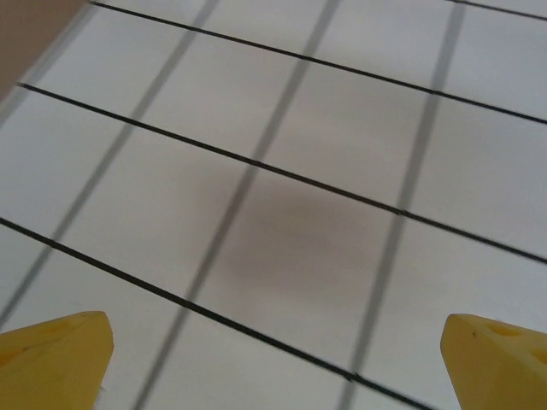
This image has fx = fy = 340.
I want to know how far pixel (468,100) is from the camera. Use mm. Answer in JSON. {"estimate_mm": 242}
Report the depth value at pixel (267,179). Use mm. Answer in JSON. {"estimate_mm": 227}
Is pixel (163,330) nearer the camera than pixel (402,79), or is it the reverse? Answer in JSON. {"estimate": "pixel (163,330)"}
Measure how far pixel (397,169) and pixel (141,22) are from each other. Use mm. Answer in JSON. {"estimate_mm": 250}
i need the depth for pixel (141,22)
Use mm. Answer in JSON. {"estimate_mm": 293}
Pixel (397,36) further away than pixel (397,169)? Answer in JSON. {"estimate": true}
